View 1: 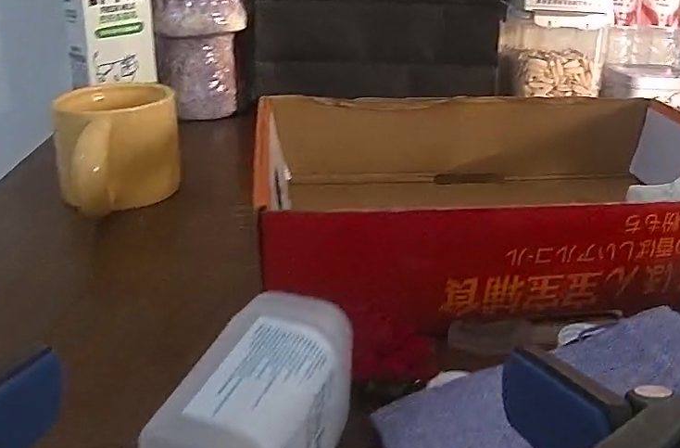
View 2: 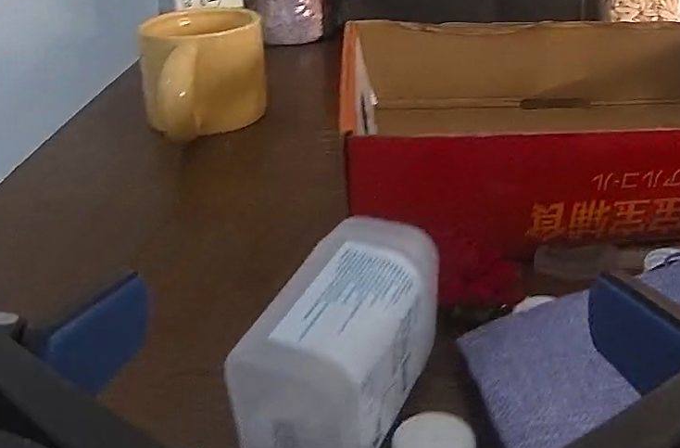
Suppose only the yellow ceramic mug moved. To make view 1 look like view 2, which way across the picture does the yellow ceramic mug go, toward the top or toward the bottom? toward the top
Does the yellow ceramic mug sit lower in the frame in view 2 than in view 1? no
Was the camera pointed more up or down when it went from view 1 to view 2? down
